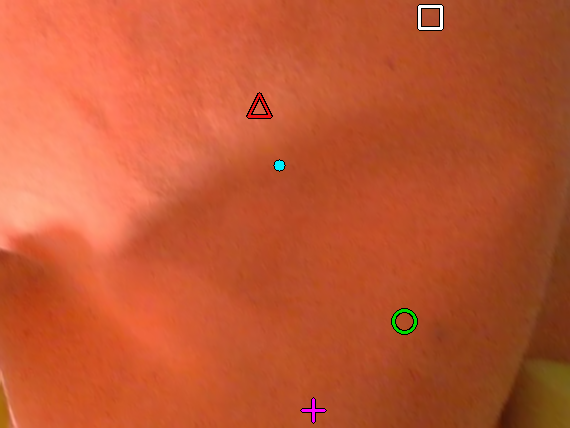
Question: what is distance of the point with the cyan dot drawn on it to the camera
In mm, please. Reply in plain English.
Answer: It's roughly 82 mm from the lens.

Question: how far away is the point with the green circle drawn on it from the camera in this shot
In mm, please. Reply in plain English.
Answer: I'd say 79 mm.

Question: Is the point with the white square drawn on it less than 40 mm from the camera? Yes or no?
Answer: No.

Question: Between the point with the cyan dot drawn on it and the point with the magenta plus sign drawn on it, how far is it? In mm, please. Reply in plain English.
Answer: approx 39 mm

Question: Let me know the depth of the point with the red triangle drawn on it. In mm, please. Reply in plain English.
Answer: Looks like 77 mm.

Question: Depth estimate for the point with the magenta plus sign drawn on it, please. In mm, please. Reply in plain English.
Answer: Roughly 91 mm from the viewpoint.

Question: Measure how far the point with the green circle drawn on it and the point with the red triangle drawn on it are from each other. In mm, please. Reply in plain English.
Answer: Estimated: 35 mm.

